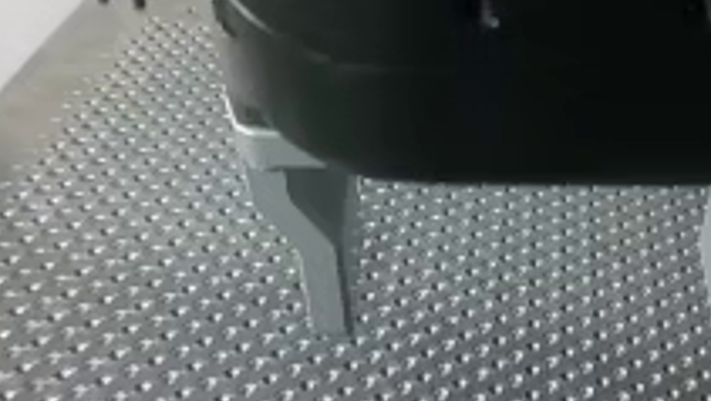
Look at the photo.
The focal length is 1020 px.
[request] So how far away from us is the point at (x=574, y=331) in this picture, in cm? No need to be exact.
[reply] 59 cm
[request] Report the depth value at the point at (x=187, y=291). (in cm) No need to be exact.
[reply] 60 cm
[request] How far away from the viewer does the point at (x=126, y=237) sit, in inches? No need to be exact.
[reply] 25 in
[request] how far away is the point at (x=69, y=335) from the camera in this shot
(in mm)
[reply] 561 mm
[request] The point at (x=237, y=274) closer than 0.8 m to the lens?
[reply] yes
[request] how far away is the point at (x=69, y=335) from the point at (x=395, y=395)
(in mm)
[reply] 176 mm
